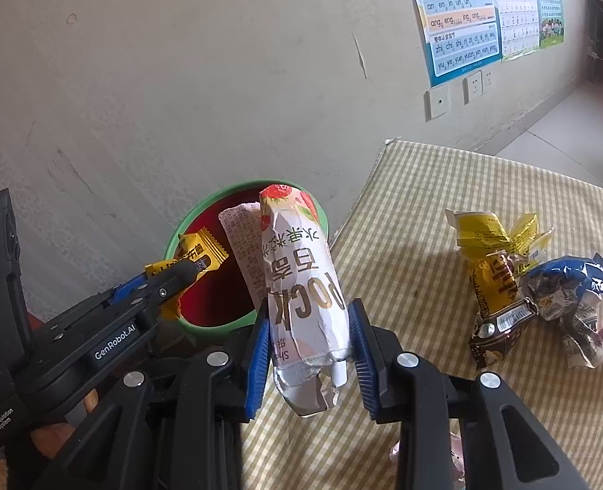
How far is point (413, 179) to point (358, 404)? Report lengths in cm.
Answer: approximately 28.1cm
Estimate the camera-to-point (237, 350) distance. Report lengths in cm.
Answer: approximately 8.5cm
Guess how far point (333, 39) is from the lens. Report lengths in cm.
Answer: approximately 43.3cm
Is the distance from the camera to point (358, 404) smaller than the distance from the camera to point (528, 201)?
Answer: yes
